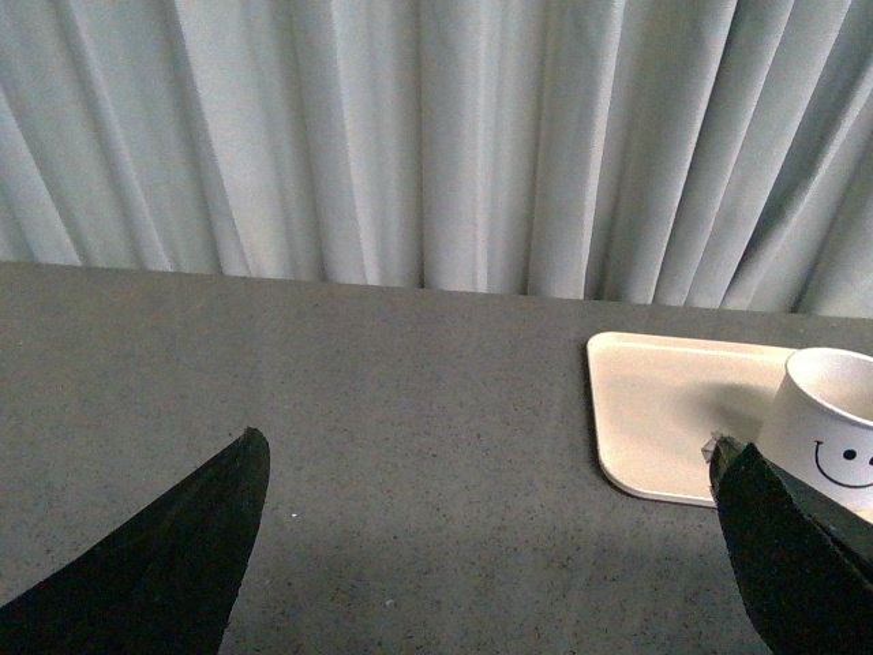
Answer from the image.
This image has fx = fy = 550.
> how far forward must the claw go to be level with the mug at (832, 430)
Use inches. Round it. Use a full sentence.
The forward distance from the fingertips along the gripper's pointing direction to the mug at (832, 430) is 8 inches.
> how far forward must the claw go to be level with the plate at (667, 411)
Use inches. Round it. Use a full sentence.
The forward distance from the fingertips along the gripper's pointing direction to the plate at (667, 411) is 12 inches.
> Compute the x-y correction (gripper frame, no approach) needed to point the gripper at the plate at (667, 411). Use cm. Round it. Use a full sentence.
Aligning the claw with the plate at (667, 411) in the end effector's frame takes 20 centimeters to the right and 23 centimeters down.
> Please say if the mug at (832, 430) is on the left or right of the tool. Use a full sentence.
With the gripper as reference, the mug at (832, 430) sits to the right.
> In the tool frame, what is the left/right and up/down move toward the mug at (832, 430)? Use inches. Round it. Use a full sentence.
Aligning the claw with the mug at (832, 430) in the end effector's frame takes 10 inches to the right and 6 inches down.
